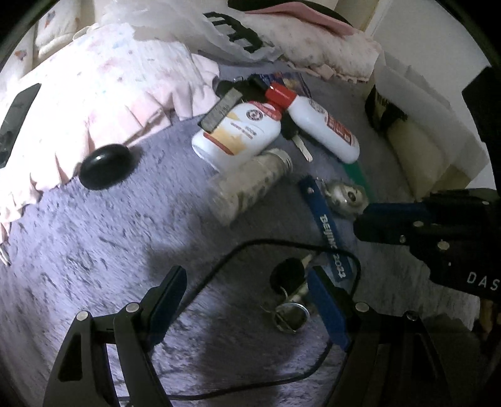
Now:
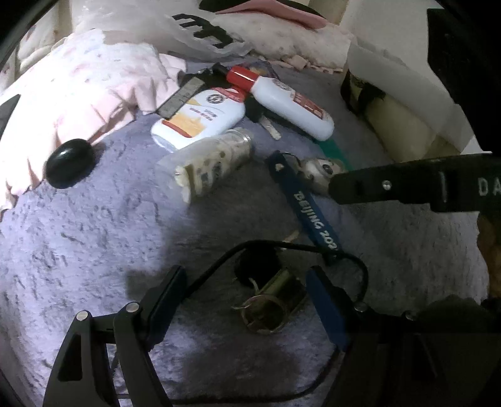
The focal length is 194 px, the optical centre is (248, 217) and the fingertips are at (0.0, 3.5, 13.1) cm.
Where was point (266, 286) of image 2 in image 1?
[293, 294]
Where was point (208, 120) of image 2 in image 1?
[248, 138]
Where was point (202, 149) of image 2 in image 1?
[250, 174]
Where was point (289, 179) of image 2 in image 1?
[317, 202]
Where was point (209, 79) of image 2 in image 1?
[247, 91]
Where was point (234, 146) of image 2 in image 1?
[275, 171]
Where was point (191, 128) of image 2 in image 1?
[233, 145]
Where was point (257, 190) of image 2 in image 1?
[290, 210]
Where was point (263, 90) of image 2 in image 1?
[299, 110]
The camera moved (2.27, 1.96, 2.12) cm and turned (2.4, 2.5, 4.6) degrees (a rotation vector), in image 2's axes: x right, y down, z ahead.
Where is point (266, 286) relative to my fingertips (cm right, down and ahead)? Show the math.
Same point in image 1: (293, 294)
Lens distortion: too large to triangulate
Depth: about 12.0 cm
Right of the camera: about 1.2 cm
Down from the camera: about 4.5 cm
Offset = (right, down, depth) - fingertips = (1.2, 4.5, 12.0) - (0.0, 3.5, 13.1) = (1.2, 1.0, -1.1) cm
Is that point where the fingertips would close? yes
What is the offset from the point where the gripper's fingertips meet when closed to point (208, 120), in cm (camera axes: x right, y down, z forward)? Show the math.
Same point in image 1: (248, 138)
Lens distortion: too large to triangulate
Depth: about 15.5 cm
Right of the camera: about -3.6 cm
Down from the camera: about -8.7 cm
Offset = (right, down, depth) - fingertips = (-3.6, -8.7, 15.5) - (0.0, 3.5, 13.1) = (-3.6, -12.2, 2.4) cm
Is that point where the fingertips would close? no
